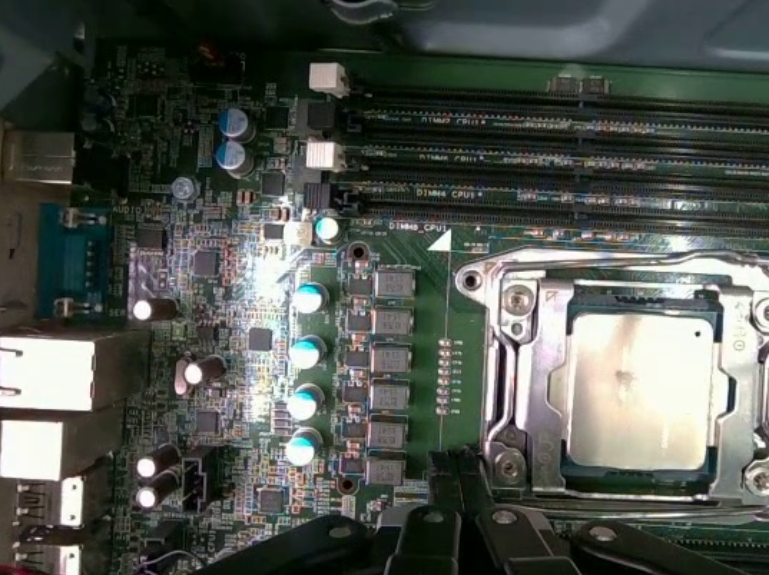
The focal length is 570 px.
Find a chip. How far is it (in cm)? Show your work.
Location: (391, 358)
Edges: (371, 358), (410, 358)
Span in the image = 410 - 371 = 39 px
Actual span: about 1.0 cm
Distance from the camera = focal length * actual span / span in the image = 570 * 1.0 / 39 = 14.6 cm
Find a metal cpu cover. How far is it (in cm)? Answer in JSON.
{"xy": [636, 368], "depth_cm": 15.3}
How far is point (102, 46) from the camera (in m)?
0.161
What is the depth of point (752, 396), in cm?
15.4
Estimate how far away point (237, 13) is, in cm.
14.3
